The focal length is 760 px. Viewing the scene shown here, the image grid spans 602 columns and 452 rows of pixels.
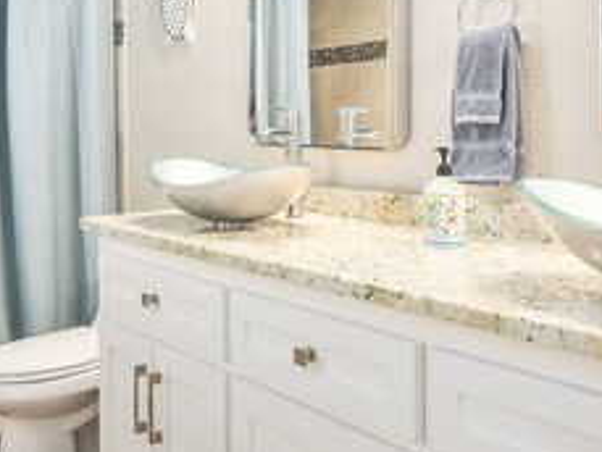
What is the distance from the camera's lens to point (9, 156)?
2.61m

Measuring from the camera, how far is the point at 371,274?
3.99ft

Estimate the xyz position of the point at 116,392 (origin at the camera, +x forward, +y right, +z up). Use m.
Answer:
(1.88, -0.46, -0.40)

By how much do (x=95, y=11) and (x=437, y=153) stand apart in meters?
1.60

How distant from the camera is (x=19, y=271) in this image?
104 inches

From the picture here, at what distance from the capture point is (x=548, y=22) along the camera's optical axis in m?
1.50

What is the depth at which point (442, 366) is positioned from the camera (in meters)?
1.09

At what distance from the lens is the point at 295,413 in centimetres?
134

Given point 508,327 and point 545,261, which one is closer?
point 508,327

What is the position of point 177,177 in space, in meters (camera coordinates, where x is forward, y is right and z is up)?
(2.20, -0.37, 0.15)

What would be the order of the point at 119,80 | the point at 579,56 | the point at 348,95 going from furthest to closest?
the point at 119,80, the point at 348,95, the point at 579,56

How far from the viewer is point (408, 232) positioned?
1.74 meters

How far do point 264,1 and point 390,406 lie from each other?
1.38m

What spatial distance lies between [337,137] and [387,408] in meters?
0.97

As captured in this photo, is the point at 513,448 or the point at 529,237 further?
the point at 529,237

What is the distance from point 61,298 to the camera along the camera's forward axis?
2775mm

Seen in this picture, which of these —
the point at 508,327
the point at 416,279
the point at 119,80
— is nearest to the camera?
the point at 508,327

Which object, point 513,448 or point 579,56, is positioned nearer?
point 513,448

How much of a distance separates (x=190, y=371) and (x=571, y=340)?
88cm

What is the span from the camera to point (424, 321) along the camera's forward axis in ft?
3.63

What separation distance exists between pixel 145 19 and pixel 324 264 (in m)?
1.69

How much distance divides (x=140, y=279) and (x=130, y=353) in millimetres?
190

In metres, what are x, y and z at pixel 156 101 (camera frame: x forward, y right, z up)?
(2.66, -0.53, 0.46)
